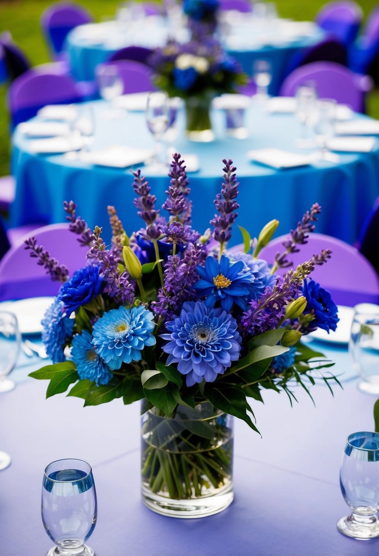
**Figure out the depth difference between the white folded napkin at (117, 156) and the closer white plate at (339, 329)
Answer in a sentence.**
That's about 109 centimetres.

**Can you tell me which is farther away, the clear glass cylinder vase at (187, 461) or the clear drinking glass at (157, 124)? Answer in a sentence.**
The more distant is the clear drinking glass.

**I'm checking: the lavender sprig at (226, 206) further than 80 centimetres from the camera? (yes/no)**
yes

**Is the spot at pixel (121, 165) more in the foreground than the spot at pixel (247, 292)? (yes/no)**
no

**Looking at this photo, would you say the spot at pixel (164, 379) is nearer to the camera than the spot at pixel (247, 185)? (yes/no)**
yes

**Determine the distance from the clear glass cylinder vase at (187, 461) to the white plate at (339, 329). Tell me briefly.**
approx 55 centimetres

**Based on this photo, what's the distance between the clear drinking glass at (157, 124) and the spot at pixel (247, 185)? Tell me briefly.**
Roughly 30 centimetres in a straight line.

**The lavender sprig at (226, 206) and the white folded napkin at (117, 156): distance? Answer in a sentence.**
It comes to 162 centimetres.

